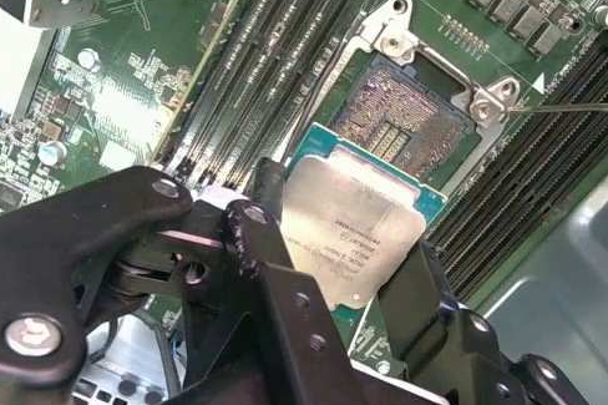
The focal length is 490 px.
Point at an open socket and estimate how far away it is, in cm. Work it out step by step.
Pixel: (400, 114)
Opposite edges: (351, 89), (453, 159)
Size in the image = √((453 - 351)² + (159 - 89)²) = 124 px
Real size ≈ 5.4 cm
Depth = focal length × real size / size in the image = 490 × 5.4 / 124 = 21.3 cm
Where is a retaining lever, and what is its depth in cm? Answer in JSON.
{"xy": [584, 106], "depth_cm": 20.1}
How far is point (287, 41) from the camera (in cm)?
19.3
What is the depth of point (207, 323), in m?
0.107
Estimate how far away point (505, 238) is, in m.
0.233
